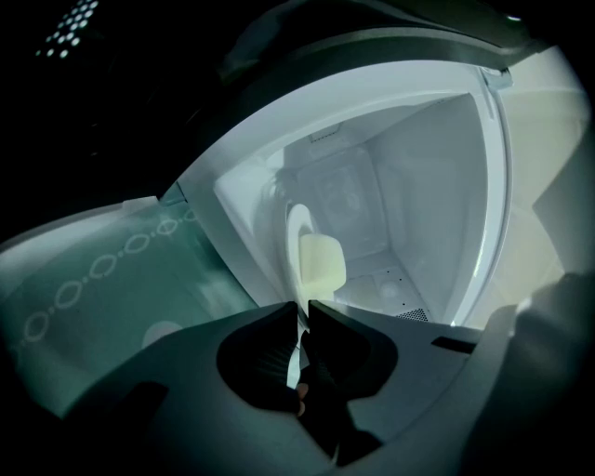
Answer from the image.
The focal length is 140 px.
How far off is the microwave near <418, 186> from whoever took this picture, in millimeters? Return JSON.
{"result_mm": 168}
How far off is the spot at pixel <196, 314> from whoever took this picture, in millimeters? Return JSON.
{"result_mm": 85}
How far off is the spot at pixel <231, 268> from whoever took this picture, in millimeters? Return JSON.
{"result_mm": 110}
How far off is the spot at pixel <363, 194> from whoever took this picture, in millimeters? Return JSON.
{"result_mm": 310}
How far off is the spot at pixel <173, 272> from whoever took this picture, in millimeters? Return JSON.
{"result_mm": 78}
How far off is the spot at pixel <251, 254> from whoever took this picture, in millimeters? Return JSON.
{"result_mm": 101}
